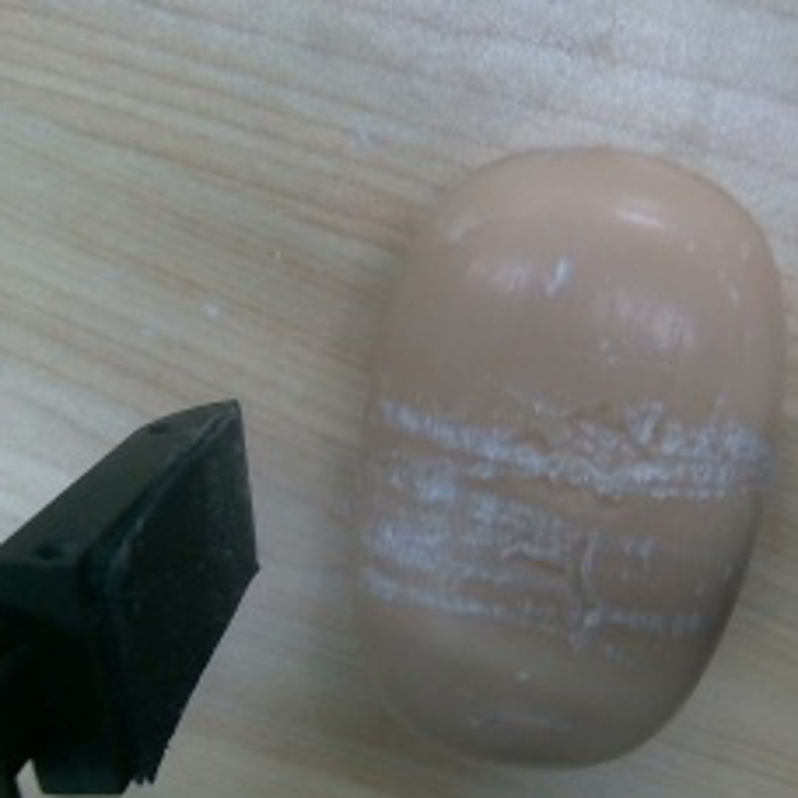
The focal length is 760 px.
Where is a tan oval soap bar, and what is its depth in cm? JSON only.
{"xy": [575, 449], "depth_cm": 9.5}
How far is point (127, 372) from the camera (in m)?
0.118
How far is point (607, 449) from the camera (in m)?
0.096
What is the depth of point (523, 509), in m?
0.097
